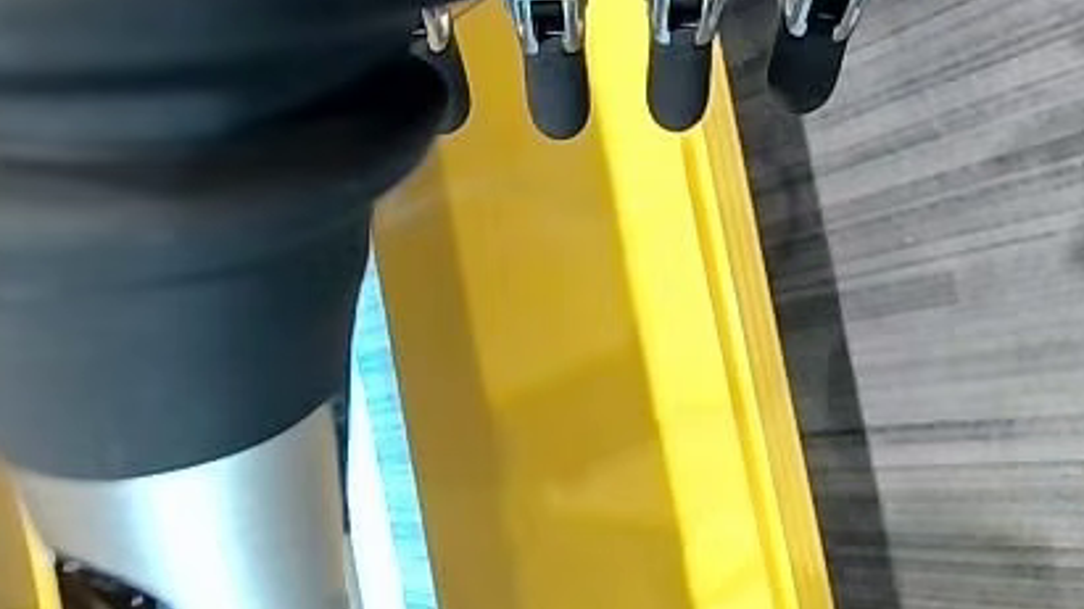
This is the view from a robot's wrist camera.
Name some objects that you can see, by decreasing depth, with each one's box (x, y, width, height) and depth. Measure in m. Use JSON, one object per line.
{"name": "black plastic part", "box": [525, 40, 66, 100], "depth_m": 0.178}
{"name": "black plastic part", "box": [646, 29, 66, 103], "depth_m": 0.176}
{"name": "black plastic part", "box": [768, 21, 79, 92], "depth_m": 0.164}

